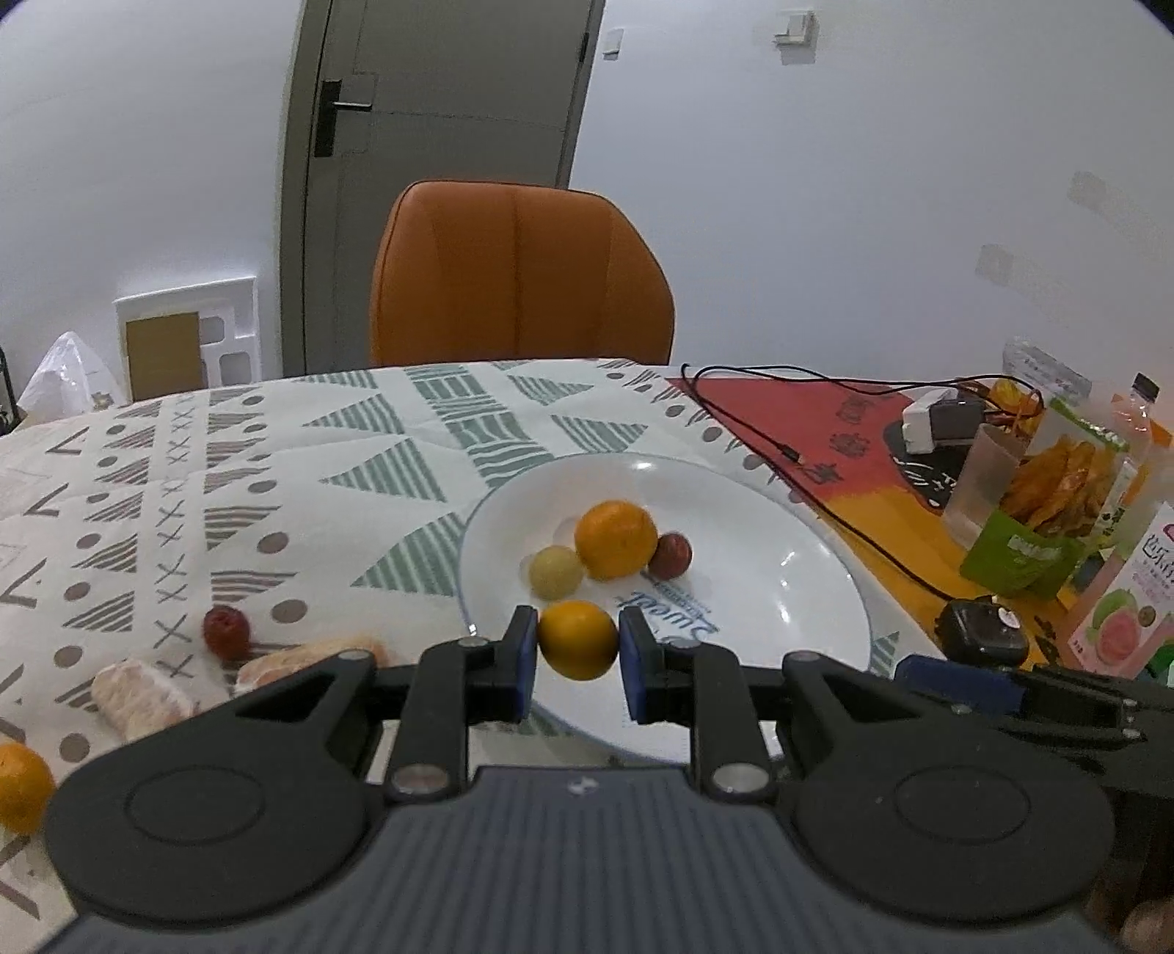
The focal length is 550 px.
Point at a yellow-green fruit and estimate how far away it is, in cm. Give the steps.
Location: (556, 571)
Endpoints: (531, 584), (579, 560)
Span in pixels = sqrt((579 - 531)**2 + (584 - 560)**2) = 54 px
Physical span ~ 2.6 cm
Depth = focal length * physical span / span in pixels = 550 * 2.6 / 54 = 26.5 cm
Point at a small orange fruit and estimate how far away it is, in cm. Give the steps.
Location: (617, 538)
Endpoints: (600, 503), (631, 574)
Span in pixels = sqrt((631 - 600)**2 + (574 - 503)**2) = 77 px
Physical span ~ 4.1 cm
Depth = focal length * physical span / span in pixels = 550 * 4.1 / 77 = 29.3 cm
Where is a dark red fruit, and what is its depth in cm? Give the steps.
Location: (670, 561)
Endpoints: (662, 580), (682, 534)
Span in pixels = sqrt((682 - 662)**2 + (580 - 534)**2) = 50 px
Physical span ~ 2.7 cm
Depth = focal length * physical span / span in pixels = 550 * 2.7 / 50 = 29.7 cm
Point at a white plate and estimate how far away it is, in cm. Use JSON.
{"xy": [764, 588], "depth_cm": 29.5}
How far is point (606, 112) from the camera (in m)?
1.326
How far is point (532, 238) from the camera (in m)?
0.736
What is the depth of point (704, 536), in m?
0.319
